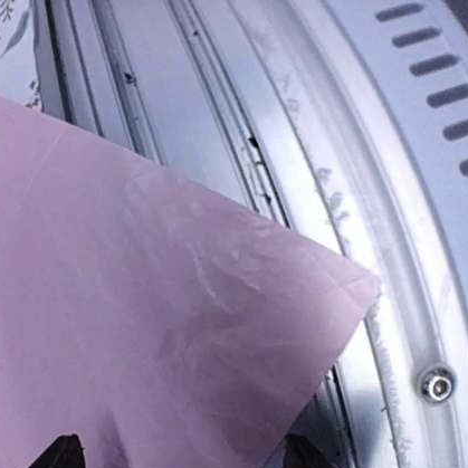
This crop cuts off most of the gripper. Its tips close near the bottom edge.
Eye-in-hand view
distance left right from fingers to the paper at <48, 285>, in mm? Format: JSON Count left as positive.
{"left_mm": 49}
how far do the fingers have to go forward to get to the paper at <48, 285>
In mm, please. Format: JSON
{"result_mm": 54}
